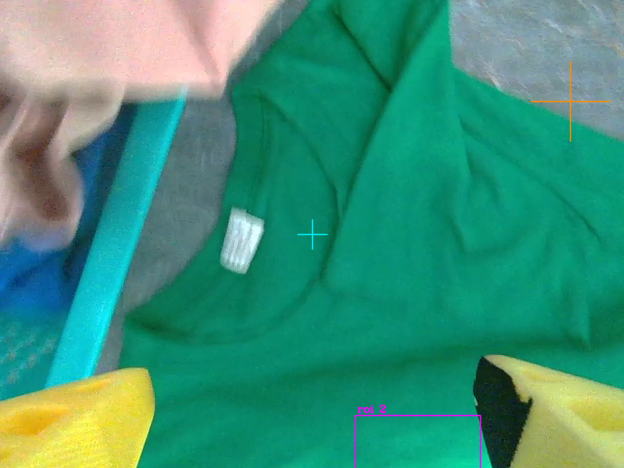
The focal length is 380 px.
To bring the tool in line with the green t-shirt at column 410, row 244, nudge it right.
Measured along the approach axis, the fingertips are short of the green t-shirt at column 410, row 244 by 0.144 m.
